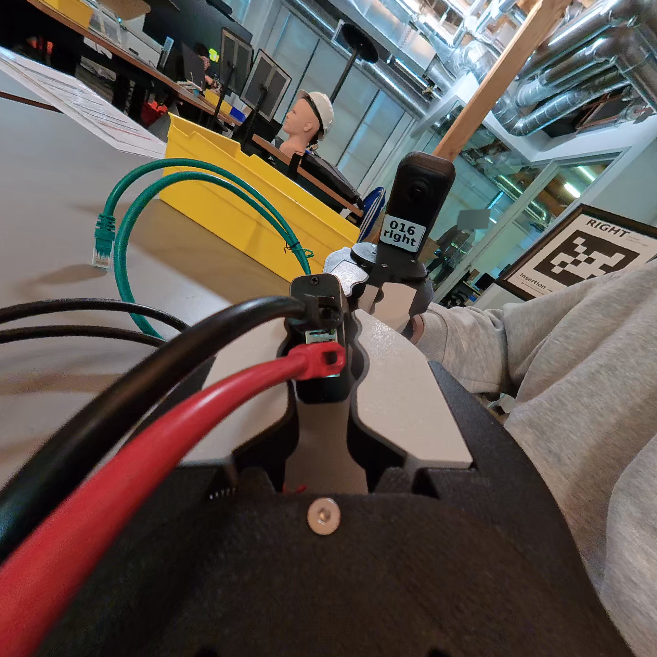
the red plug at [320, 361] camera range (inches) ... 4
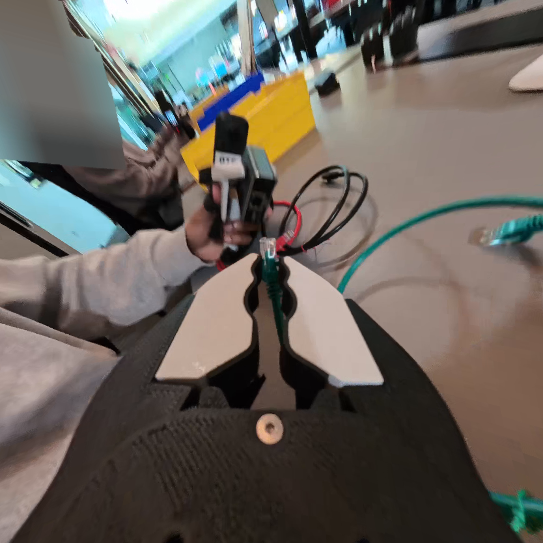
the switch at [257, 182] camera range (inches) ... 8
